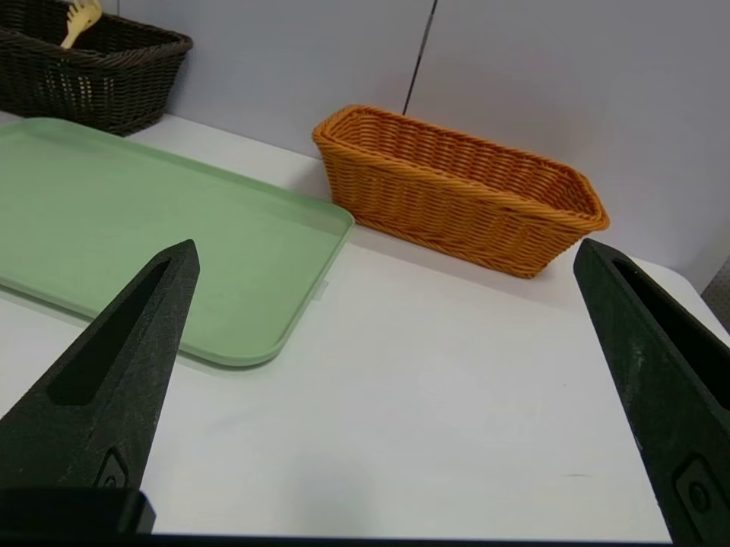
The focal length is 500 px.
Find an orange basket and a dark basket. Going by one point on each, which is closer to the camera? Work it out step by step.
Orange basket: pixel (468, 196), depth ≈ 44.8 cm
Dark basket: pixel (96, 84), depth ≈ 51.7 cm
Comparison: 44.8 < 51.7
Closer: orange basket
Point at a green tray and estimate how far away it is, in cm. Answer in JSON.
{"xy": [36, 202], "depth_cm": 41.9}
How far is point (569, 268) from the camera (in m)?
0.554
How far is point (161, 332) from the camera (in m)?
0.095
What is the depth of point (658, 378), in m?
0.085
